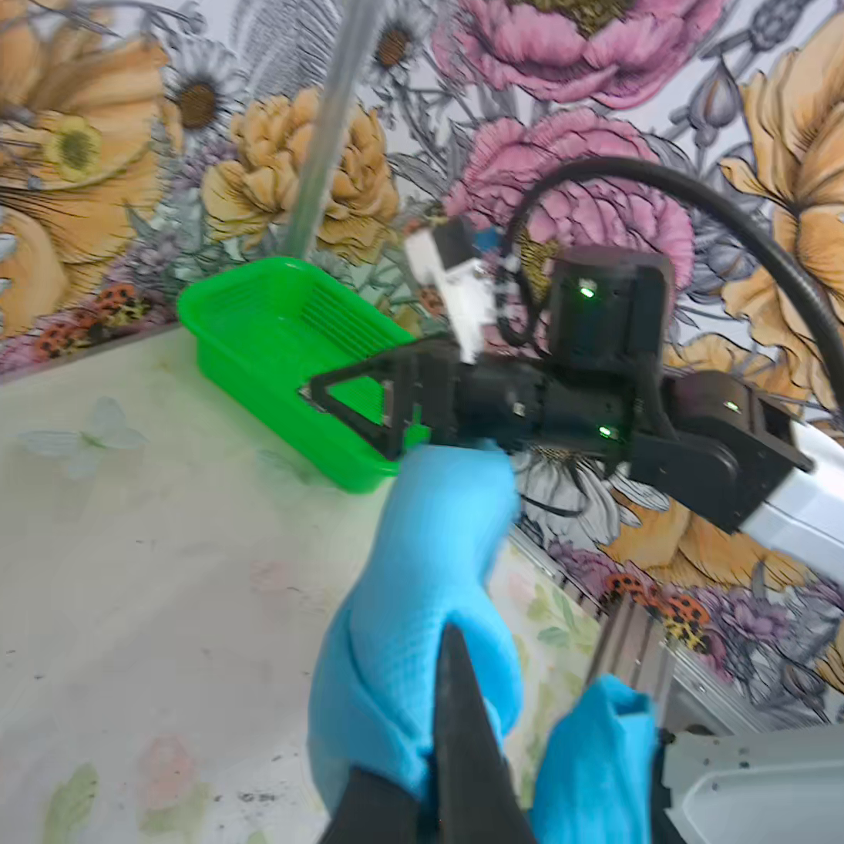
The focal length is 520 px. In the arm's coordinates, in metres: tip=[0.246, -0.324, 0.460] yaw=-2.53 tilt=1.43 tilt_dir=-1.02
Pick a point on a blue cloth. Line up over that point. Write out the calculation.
Blue cloth: at (378, 691)
Spot straight below the gripper: below the image
Offset right in the image ≈ -0.012 m
Offset up in the image ≈ -0.010 m (as if seen from straight overhead; perspective puts the point's pixel above the landing spot)
Image right, in the arm's axes = (cos(yaw), sin(yaw)) = (cos(-2.53), sin(-2.53)) = (-0.819, -0.574)
Image up, in the arm's axes = (-sin(yaw), cos(yaw)) = (0.574, -0.819)
Move = offset right × image right + offset up × image up = -0.012 × (-0.819, -0.574) + (-0.010) × (0.574, -0.819) = (0.004, 0.015) m
Goal = tip + move = (0.246, -0.324) + (0.004, 0.015) = (0.250, -0.309) m
Length of the move = √(0.004² + 0.015²) = 0.016 m
Lined up to begin with (within 0.02 m)? 0.016 < 0.02, so yes
